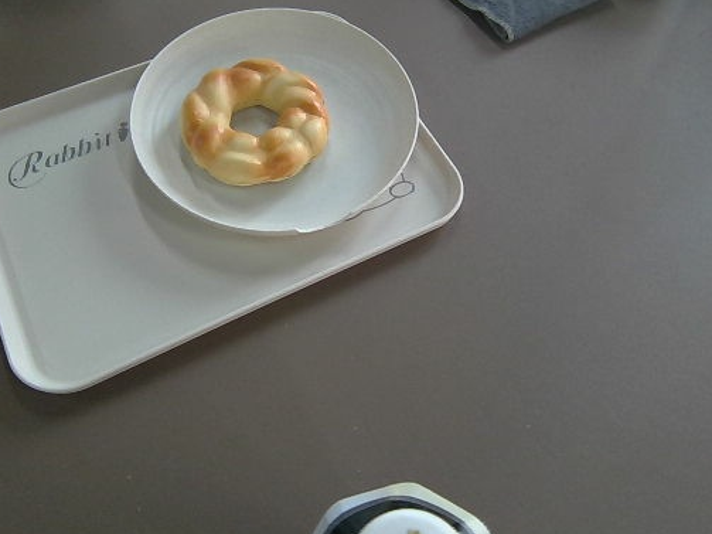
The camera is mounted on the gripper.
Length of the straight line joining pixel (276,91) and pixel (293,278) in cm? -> 13.8 centimetres
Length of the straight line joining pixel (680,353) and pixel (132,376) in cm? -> 33.7 centimetres
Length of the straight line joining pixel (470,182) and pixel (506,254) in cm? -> 6.1 centimetres
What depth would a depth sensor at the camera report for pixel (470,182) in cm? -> 46.8 centimetres
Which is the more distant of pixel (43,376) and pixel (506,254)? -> pixel (506,254)
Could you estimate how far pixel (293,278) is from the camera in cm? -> 42.3 centimetres
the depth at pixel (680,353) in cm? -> 41.5 centimetres
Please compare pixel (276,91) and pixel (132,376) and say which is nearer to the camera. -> pixel (132,376)
